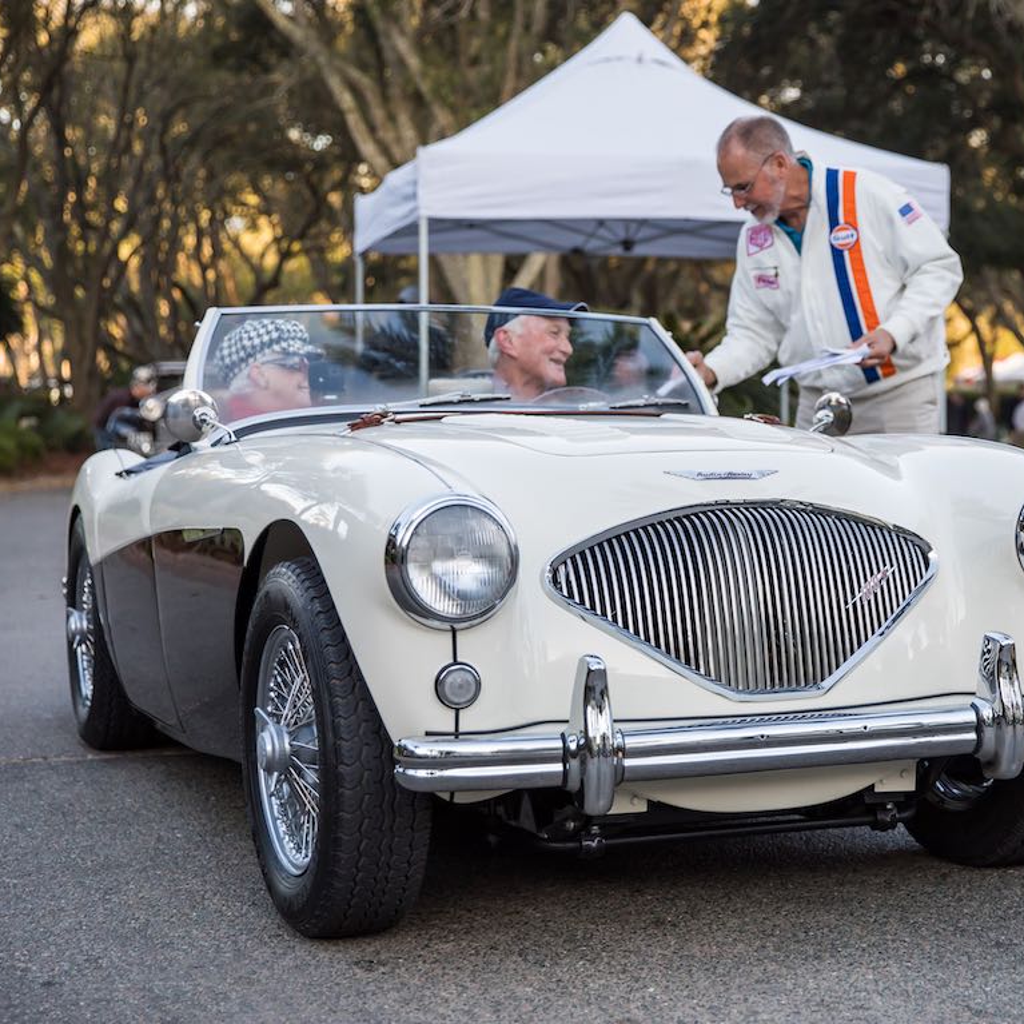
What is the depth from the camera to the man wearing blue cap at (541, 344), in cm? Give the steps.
Opposite edges: (542, 293), (513, 399)
Real size across the line of sight ≈ 30.2 cm
Apparent size = √((542 − 513)² + (399 − 293)²) = 110 px
Focal length ≈ 1760 px
Depth = focal length × real size ÷ apparent size = 1760 × 30.2 ÷ 110 = 483.2 cm
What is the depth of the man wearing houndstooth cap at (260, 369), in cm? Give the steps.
Opposite edges: (214, 354), (322, 354)
Real size across the line of sight ≈ 29.0 cm
Apparent size = 322 − 214 = 108 px
Depth = focal length × real size ÷ apparent size = 1760 × 29.0 ÷ 108 = 472.6 cm
